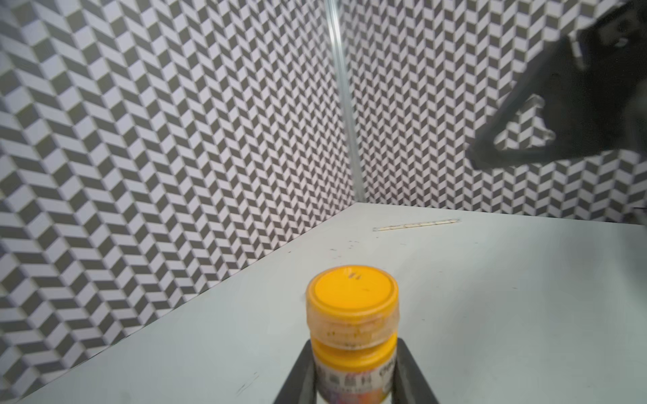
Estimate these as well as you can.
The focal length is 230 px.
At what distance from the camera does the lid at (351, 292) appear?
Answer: Maybe 0.075 m.
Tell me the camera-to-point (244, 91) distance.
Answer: 0.521 m, roughly.
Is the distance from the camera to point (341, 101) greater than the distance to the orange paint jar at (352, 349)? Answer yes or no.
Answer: yes
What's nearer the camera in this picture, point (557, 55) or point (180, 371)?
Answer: Point (557, 55).
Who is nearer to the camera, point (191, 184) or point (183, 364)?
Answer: The nearer one is point (183, 364).
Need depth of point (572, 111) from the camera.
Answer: 0.131 m.
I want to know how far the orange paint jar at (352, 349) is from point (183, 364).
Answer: approx 0.380 m
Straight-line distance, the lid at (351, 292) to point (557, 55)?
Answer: Straight line: 0.166 m.
